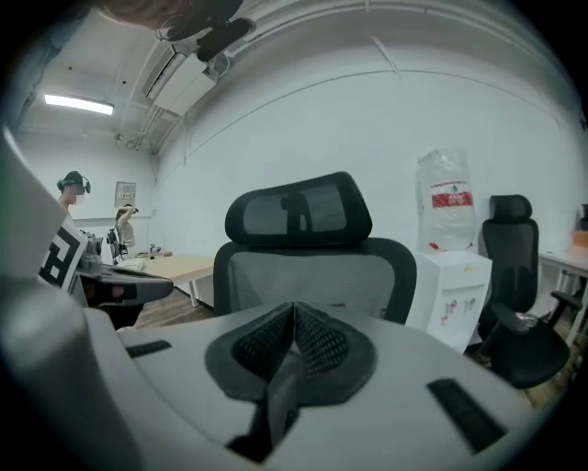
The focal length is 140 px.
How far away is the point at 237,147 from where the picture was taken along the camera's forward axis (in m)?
1.018

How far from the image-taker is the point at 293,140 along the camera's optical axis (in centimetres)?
80.8

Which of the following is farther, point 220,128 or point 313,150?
point 220,128

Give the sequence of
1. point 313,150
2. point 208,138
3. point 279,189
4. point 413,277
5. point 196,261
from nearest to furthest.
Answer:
point 413,277
point 279,189
point 313,150
point 196,261
point 208,138

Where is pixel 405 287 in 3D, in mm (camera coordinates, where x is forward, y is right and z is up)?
(211, 211, -98)

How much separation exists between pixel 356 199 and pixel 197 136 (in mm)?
2026

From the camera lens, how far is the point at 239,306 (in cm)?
35.2

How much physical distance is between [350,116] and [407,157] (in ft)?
1.331

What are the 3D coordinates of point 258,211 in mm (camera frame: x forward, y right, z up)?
(337, -86, 60)

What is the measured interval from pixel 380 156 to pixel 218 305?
96.3 centimetres

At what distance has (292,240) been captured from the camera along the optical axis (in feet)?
1.007

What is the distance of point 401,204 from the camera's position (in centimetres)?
59.4

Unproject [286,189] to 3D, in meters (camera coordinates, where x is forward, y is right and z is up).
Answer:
(0.330, -0.018, 0.110)

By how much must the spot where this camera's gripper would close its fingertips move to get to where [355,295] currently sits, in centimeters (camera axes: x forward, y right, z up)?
(14.2, 12.8, -6.6)

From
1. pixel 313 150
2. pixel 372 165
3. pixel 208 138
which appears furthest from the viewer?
pixel 208 138

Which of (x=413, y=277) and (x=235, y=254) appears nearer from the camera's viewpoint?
(x=413, y=277)

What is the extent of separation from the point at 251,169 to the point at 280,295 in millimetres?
955

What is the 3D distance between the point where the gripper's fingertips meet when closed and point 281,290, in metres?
0.217

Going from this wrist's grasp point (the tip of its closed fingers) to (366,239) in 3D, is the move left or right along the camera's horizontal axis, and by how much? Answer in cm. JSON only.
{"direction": "right", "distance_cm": 14.9}

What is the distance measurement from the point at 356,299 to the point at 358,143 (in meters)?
0.791

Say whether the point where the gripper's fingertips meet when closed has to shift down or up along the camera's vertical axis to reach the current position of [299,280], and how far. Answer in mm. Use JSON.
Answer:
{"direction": "down", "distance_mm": 46}

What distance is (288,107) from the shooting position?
2.622ft

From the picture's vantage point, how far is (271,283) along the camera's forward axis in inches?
12.67

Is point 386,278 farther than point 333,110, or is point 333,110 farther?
point 333,110

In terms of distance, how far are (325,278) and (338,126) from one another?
2.824ft

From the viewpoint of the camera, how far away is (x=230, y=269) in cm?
37.9

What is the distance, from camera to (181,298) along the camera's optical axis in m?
1.767
